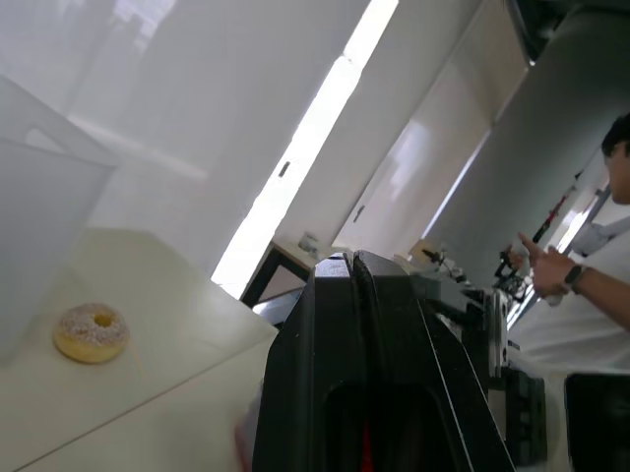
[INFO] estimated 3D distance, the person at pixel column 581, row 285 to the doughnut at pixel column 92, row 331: 92 centimetres
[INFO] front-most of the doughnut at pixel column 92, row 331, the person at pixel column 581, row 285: the doughnut
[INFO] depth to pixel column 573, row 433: 14 centimetres
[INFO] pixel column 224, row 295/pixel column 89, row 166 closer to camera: pixel column 89, row 166
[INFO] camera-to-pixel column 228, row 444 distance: 42 centimetres
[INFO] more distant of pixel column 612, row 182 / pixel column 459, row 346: pixel column 612, row 182
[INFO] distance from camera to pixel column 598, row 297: 82 centimetres
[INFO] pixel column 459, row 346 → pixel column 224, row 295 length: 76 centimetres
